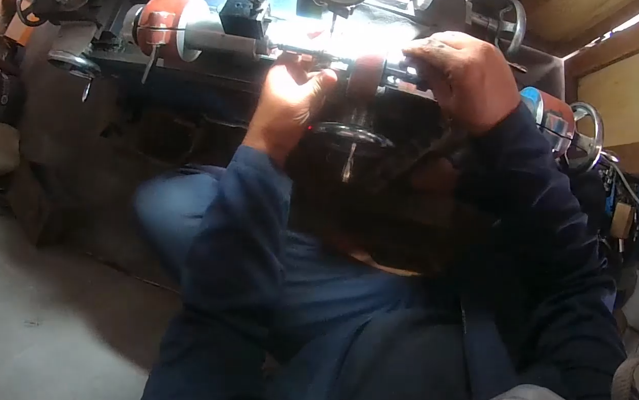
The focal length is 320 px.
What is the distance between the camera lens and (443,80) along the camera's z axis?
25.7cm

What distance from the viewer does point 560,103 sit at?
290 mm

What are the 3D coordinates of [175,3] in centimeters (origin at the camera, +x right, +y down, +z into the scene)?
(-16.4, -21.7, 27.6)

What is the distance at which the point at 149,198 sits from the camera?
38.4cm

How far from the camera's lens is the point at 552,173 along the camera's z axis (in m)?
0.251

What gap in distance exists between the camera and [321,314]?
35.8 centimetres

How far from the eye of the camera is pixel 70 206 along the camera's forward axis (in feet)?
3.149

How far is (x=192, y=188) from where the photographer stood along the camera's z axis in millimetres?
395

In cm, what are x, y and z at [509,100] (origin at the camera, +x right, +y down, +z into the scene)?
(17.8, -8.8, 24.3)

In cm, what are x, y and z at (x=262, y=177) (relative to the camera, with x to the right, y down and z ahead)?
(-6.4, -2.5, 34.9)

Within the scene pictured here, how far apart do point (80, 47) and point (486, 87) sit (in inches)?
26.69

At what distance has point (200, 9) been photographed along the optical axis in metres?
0.311

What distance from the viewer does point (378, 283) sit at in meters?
0.449

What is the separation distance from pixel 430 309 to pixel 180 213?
1.148 ft
